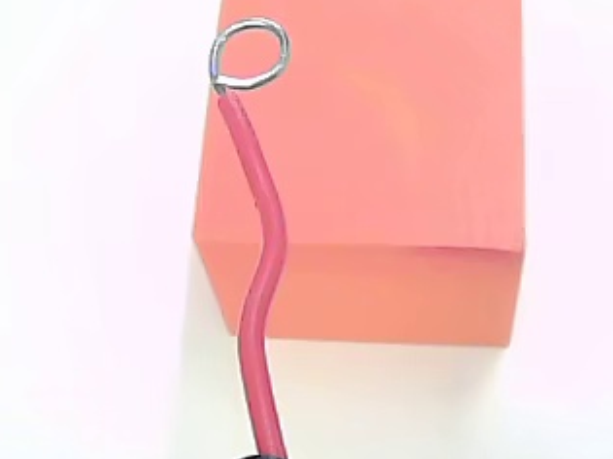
- viewer distance to the point at <466, 154>: 21.4 cm
- viewer distance to the point at <123, 205>: 27.2 cm
- true distance the point at <555, 142> to the point at <123, 205>: 8.8 cm
- true distance the point at <495, 146> to the point at <397, 113>: 1.7 cm
- distance from camera to the point at <397, 113>: 21.8 cm
